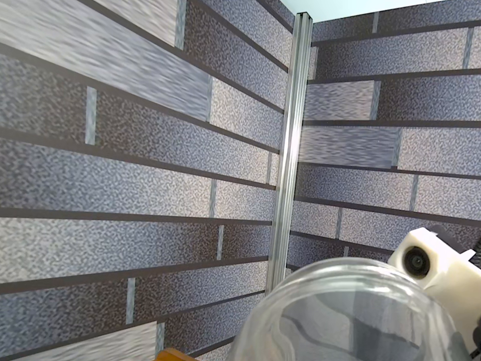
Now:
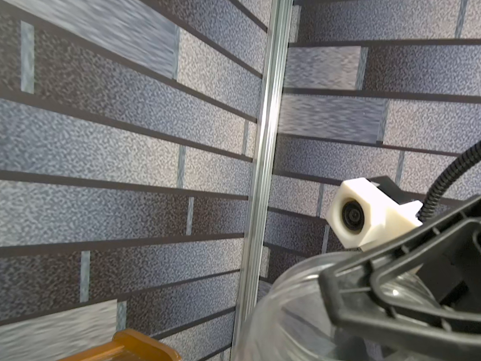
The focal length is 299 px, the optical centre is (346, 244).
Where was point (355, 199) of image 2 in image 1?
moved
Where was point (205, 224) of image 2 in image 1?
[234, 249]
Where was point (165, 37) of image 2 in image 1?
[200, 86]
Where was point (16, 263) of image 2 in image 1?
[76, 290]
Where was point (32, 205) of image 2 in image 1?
[90, 239]
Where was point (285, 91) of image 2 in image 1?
[305, 124]
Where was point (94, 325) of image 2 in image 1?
[137, 345]
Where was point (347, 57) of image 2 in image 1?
[362, 91]
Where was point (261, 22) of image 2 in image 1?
[283, 64]
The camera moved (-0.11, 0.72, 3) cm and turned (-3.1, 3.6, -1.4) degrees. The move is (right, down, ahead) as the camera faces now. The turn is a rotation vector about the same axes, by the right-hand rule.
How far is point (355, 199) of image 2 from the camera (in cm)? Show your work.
Same point in image 1: it moved, so can't triangulate
Estimated depth ≈ 17.5 cm
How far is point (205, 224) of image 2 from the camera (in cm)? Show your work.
Same point in image 1: (234, 249)
Lens distortion: small
With the camera's turn undone = (234, 249) rotated by (3.1, -3.6, 1.4) degrees = (212, 230)
Parallax in x = 212 - 205 = 7 px, too small to triangulate
Estimated depth ≈ 62.4 cm
